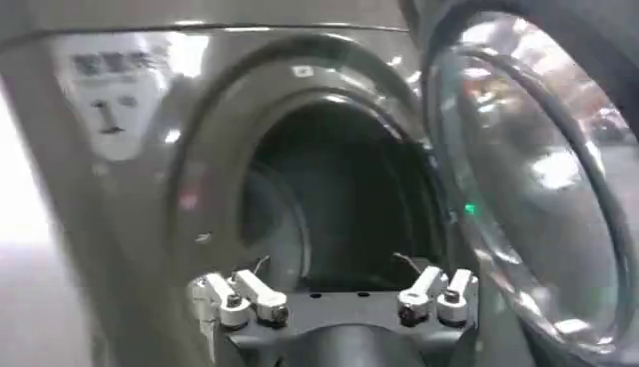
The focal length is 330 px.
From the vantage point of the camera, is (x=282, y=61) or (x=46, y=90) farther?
(x=282, y=61)

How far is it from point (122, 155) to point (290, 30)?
0.258 meters

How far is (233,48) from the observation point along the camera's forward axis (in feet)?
1.236

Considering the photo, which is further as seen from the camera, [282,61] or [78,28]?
[282,61]

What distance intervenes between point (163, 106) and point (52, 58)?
0.317 feet

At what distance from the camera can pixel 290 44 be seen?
42.7cm

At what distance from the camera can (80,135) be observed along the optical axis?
307mm

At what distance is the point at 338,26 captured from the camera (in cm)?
49.5

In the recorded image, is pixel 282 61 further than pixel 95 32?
Yes

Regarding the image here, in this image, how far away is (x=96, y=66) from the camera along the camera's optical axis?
307 millimetres

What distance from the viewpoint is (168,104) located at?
334 millimetres

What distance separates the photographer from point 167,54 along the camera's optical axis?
0.337 meters

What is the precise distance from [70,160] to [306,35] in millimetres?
310

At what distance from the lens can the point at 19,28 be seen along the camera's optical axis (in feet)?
0.934

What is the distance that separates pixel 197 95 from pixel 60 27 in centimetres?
12.5

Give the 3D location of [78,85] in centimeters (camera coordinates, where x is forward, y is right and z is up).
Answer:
(30.2, -22.1, 9.1)

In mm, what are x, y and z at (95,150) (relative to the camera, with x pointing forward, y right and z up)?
(312, -212, 32)

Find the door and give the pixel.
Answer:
(529, 200)
